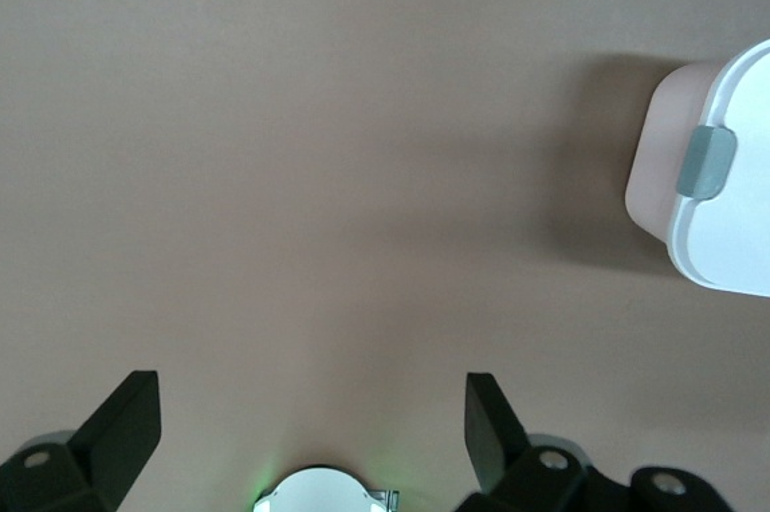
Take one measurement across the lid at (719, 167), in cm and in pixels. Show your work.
Actual size ~ 20.3 cm
Endpoints: (719, 74), (719, 288)
Size in the image = 288 - 74 = 214 px
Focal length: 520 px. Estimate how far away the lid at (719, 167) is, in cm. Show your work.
Distance from the camera = focal length * actual size / size in the image = 520 * 20.3 / 214 = 49.3 cm
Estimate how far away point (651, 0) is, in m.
0.574
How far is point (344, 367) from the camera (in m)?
0.684
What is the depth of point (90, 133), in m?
0.603
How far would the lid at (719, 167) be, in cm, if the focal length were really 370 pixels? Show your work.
Distance from the camera = focal length * actual size / size in the image = 370 * 20.3 / 214 = 35.1 cm
